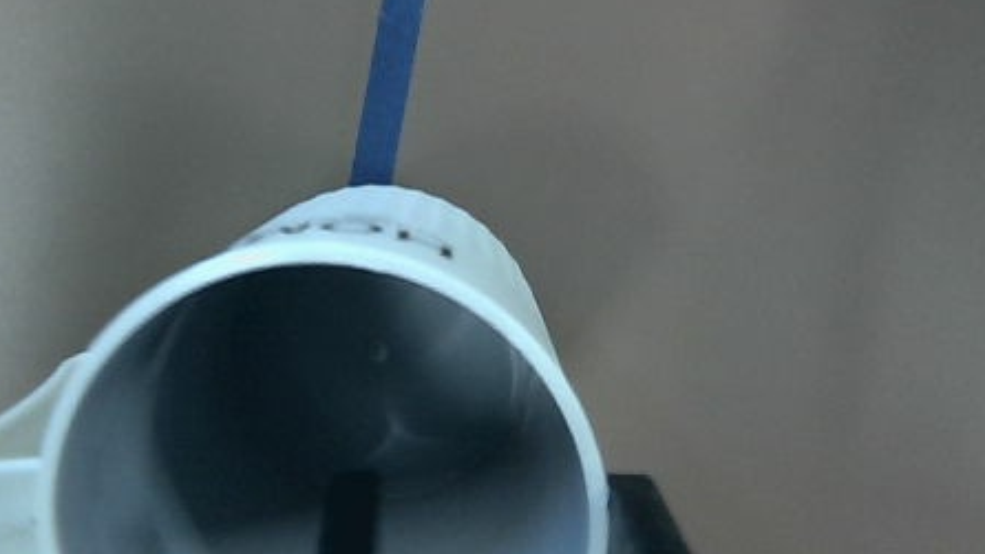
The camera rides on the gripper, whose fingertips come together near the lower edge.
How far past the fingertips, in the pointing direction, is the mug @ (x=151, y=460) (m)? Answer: Still 0.026 metres.
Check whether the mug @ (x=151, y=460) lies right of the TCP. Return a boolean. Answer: false
